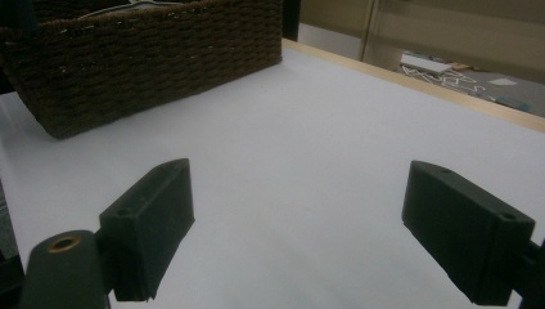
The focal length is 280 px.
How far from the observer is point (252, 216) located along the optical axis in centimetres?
24.3

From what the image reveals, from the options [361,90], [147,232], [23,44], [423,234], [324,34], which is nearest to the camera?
[147,232]

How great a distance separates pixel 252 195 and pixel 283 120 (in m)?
0.136

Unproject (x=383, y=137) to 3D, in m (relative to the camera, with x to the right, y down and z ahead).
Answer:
(0.135, -0.021, 0.336)

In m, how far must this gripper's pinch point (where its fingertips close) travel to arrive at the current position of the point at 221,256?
0.132

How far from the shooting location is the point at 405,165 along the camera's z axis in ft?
0.971

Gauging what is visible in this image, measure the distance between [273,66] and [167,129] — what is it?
0.244 metres

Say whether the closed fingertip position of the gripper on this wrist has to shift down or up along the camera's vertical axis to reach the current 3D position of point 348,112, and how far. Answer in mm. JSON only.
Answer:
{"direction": "up", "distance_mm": 63}

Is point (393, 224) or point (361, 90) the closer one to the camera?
point (393, 224)

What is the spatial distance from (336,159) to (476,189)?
0.227 metres

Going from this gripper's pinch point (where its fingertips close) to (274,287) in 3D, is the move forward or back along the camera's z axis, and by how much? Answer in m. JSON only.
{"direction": "forward", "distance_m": 0.082}

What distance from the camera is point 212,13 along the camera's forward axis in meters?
0.388

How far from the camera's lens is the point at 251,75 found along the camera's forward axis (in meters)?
0.478

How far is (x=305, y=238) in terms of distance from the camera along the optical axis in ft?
0.740

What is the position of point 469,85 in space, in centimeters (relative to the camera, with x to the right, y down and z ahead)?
(140.4, -48.7, 196.9)

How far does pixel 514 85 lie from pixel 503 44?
0.902 meters

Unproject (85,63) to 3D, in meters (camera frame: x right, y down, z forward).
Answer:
(-0.209, -0.101, 0.311)

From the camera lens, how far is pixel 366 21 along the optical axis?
1.682m

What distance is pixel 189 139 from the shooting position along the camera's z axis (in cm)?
33.0

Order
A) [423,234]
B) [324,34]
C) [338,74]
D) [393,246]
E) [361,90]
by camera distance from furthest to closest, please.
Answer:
[324,34] > [338,74] > [361,90] > [393,246] > [423,234]

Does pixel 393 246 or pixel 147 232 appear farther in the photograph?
pixel 393 246

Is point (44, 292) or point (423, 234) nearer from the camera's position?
point (44, 292)

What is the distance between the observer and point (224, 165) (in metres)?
0.295

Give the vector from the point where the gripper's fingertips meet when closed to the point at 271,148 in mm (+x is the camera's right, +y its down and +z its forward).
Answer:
(-9, -13, 206)

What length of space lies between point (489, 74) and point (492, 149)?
2.379 meters

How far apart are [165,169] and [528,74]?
1.755 metres

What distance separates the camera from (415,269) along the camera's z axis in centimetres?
20.5
